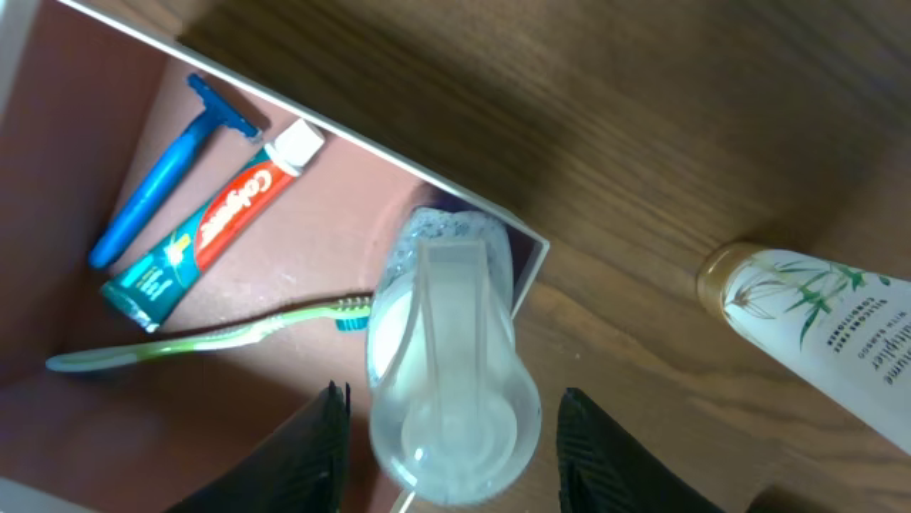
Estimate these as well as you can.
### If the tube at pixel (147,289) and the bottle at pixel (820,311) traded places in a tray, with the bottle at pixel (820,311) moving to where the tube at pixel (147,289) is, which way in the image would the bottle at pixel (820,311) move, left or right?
left

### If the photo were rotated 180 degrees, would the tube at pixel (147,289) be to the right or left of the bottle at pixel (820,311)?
right

